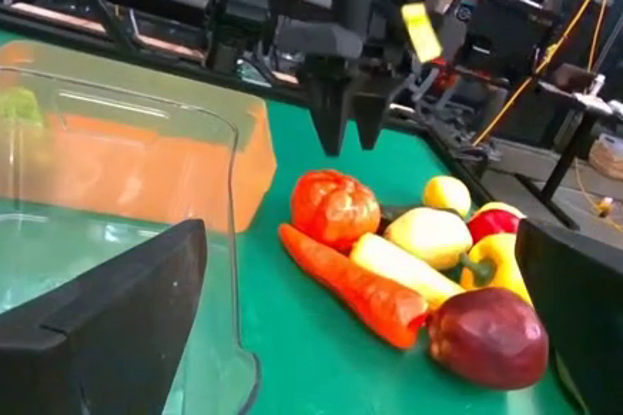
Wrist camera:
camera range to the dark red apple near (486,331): 302 mm
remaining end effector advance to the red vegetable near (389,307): 171 mm
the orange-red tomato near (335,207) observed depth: 388 mm
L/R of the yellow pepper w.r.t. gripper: right
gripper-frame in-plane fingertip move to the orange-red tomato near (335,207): left by 4 mm, then down by 118 mm
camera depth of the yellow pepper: 382 mm
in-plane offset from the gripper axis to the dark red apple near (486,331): right by 93 mm, then down by 156 mm
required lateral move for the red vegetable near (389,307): right
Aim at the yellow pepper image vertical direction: down
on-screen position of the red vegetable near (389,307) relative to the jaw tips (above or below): below
